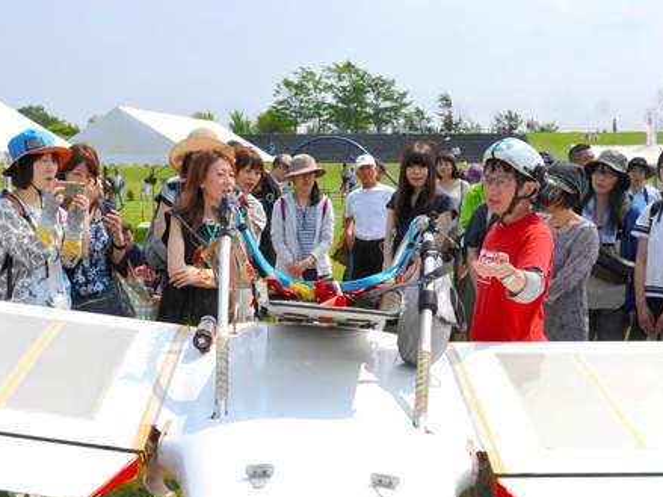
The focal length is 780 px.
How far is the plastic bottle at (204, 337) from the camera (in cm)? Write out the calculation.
Edge pixels: (211, 316), (199, 352)
True size ≈ 17.8 cm
Size in pixels = √((211 − 199)² + (352 − 316)²) = 38 px
Distance = focal length × true size / size in pixels = 780 × 17.8 / 38 = 365.4 cm
